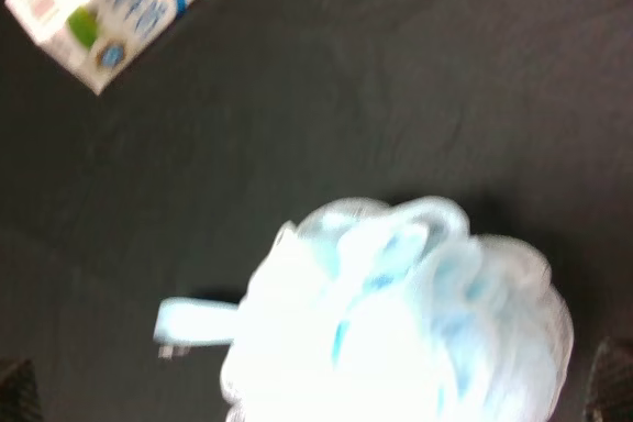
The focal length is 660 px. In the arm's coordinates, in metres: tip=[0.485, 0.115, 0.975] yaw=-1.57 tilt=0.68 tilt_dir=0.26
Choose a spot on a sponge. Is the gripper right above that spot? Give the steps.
Sponge: pixel (403, 341)
Where the gripper would land: (366, 399)
Offset right in the image ~ 0.015 m
Offset up in the image ~ 0.021 m
Image right, in the arm's axes = (cos(yaw), sin(yaw)) = (cos(-1.57), sin(-1.57)) = (0.001, -1.000)
Image up, in the arm's axes = (-sin(yaw), cos(yaw)) = (1.000, 0.001)
Move = offset right * image right + offset up * image up = 0.015 * (0.001, -1.000) + 0.021 * (1.000, 0.001) = (0.021, -0.015) m
New position = tip + move = (0.485, 0.115) + (0.021, -0.015) = (0.506, 0.100) m
Length of the move = sqrt(0.021**2 + (-0.015)**2) = 0.026 m
Lined up (within 0.02 m)? 0.026 >= 0.02, so no
